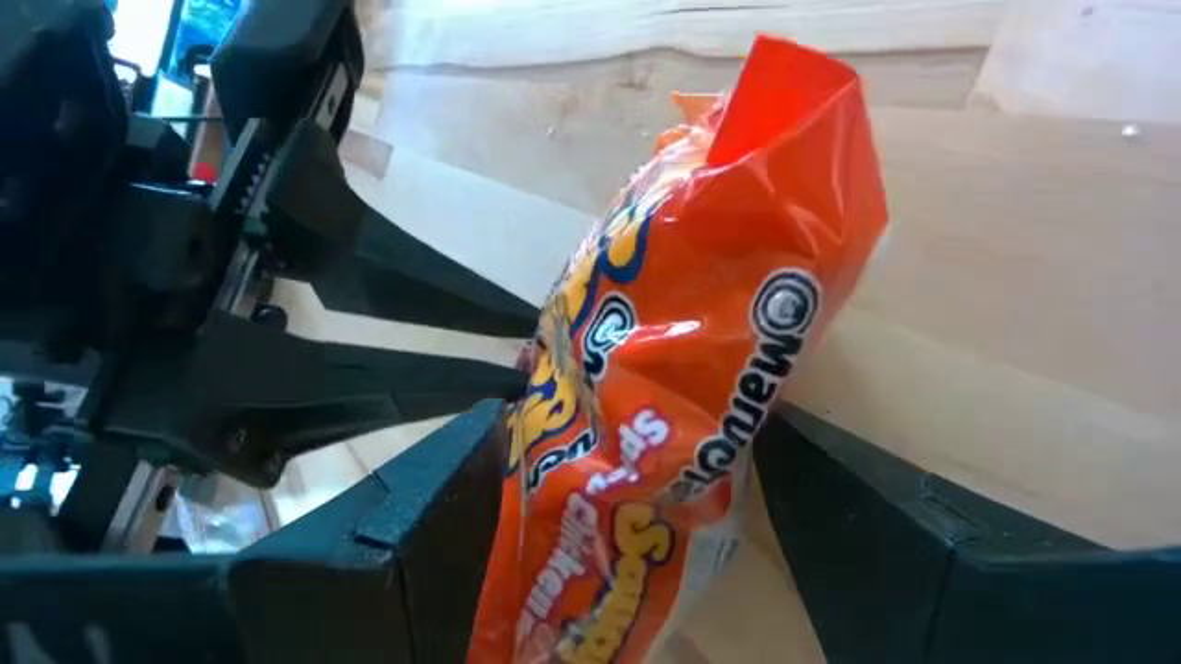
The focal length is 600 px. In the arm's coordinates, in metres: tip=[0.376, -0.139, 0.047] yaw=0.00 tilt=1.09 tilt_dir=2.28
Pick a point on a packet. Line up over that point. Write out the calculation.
Packet: at (702, 316)
Where the gripper would land: (646, 434)
Gap right in the picture ≈ 0.024 m
Gap up in the picture ≈ 0.012 m
Picture right, in the arm's axes = (cos(yaw), sin(yaw)) = (cos(0.00), sin(0.00)) = (1.000, 0.000)
Picture up, in the arm's axes = (-sin(yaw), cos(yaw)) = (0.000, 1.000)
Move = gap right × picture right + gap up × picture up = 0.024 × (1.000, 0.000) + 0.012 × (0.000, 1.000) = (0.024, 0.012) m
Target = tip + move = (0.376, -0.139) + (0.024, 0.012) = (0.400, -0.127) m
Distance to move = √(0.024² + 0.012²) = 0.027 m
Lined up to begin with (within 0.02 m)? 0.027 ≥ 0.02, so no
